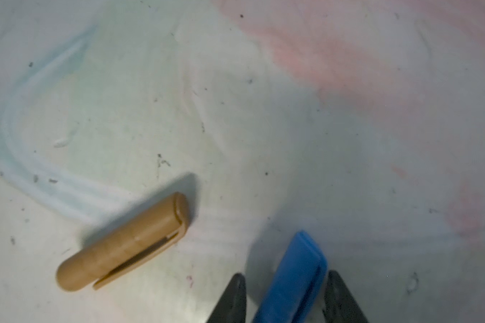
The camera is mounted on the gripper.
Measured from the camera, the golden-brown cap located at (123, 246) is 0.096 m away.
The physical width of the golden-brown cap located at (123, 246) comes out to 0.017 m.
Based on the photo, the length of the golden-brown cap located at (123, 246) is estimated at 0.059 m.
The actual distance between the blue cap located at (289, 299) and the golden-brown cap located at (123, 246) is close to 0.067 m.
